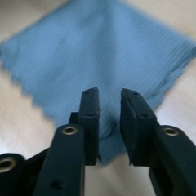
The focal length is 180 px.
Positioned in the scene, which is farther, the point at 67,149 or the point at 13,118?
the point at 13,118

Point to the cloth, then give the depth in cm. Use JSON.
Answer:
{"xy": [94, 61], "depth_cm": 14.7}

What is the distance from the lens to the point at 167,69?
0.14 metres

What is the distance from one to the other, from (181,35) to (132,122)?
0.12 meters

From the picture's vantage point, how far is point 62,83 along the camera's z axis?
0.14 meters

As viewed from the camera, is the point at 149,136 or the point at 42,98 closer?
the point at 149,136

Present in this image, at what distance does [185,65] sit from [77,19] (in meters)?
0.10

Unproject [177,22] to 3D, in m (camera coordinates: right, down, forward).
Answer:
(0.074, -0.071, 0.166)

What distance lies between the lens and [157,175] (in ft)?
0.23

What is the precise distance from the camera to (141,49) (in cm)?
15.0

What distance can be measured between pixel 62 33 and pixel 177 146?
13.9cm

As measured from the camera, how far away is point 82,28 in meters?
0.16

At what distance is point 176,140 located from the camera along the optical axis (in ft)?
0.21

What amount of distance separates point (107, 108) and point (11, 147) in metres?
0.07

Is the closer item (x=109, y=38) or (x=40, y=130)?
(x=40, y=130)

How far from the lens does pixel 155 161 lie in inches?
2.84

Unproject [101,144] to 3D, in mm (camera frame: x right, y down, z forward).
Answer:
(2, 27, 103)

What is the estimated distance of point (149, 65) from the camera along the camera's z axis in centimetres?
14.2
